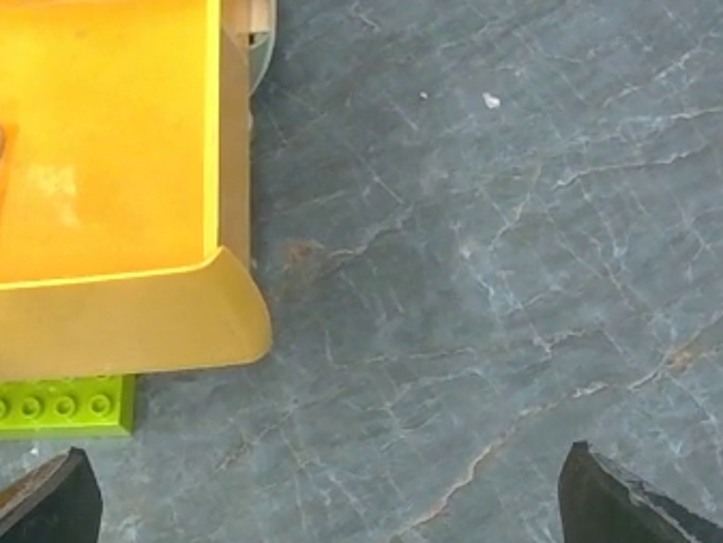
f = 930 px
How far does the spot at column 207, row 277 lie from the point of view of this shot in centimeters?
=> Approx. 26.2cm
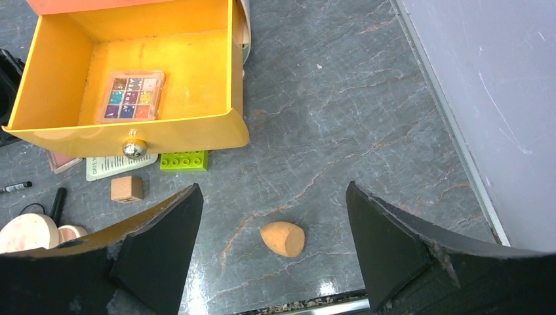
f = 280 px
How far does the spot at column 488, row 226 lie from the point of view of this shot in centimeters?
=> Approx. 35.1cm
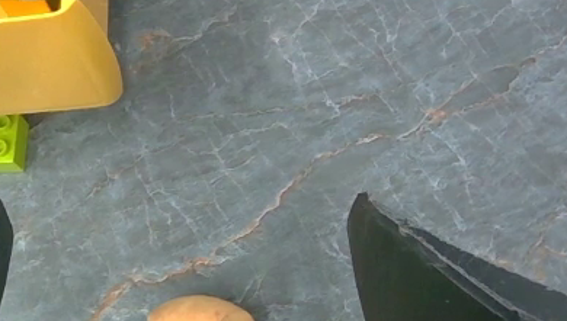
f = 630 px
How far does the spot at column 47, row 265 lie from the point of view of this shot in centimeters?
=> Approx. 34.3cm
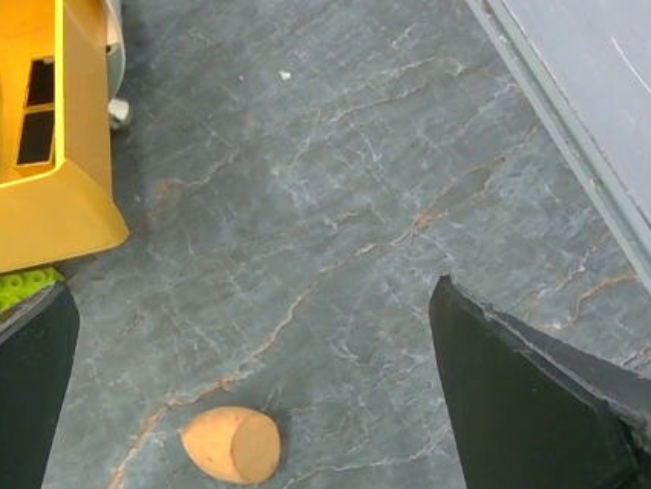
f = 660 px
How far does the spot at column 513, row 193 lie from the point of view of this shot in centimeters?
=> Approx. 43.6cm
